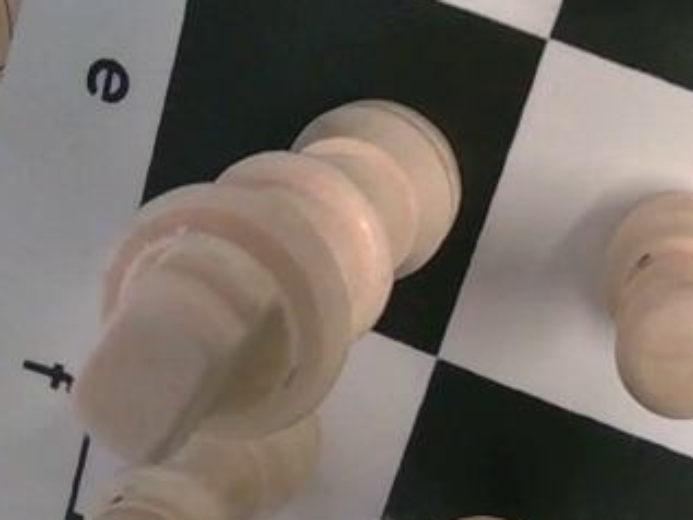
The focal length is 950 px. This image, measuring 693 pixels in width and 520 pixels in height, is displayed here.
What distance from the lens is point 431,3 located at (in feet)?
0.311

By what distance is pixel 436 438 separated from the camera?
0.108m

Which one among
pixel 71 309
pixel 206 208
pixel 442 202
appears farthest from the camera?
pixel 71 309

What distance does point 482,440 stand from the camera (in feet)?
0.350

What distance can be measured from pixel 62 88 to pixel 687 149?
6.9 cm

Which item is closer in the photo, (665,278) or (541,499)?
(665,278)

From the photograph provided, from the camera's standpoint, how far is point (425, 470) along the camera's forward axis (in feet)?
0.360

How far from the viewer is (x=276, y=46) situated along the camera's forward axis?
10.1cm

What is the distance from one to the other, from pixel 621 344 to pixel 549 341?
0.087 ft

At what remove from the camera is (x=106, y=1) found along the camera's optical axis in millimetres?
105

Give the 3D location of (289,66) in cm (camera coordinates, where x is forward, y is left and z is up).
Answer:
(10.1, 0.6, 2.0)

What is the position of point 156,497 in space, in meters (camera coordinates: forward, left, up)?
(0.089, 0.017, -0.022)

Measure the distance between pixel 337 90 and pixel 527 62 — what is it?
20mm

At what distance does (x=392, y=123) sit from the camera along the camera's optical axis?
3.70 inches

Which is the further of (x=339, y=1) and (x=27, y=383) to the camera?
(x=27, y=383)

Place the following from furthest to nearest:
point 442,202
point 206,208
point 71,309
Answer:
1. point 71,309
2. point 442,202
3. point 206,208

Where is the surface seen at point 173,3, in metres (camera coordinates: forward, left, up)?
(0.103, 0.018, 0.027)

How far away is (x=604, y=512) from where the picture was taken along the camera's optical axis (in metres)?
0.105

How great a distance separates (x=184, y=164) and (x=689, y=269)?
0.057 meters

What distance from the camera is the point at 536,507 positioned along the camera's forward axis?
107 mm

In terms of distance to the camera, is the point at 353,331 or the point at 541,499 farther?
the point at 541,499

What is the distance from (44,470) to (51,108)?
0.046 meters

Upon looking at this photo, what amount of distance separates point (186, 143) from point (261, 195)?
4.8 centimetres
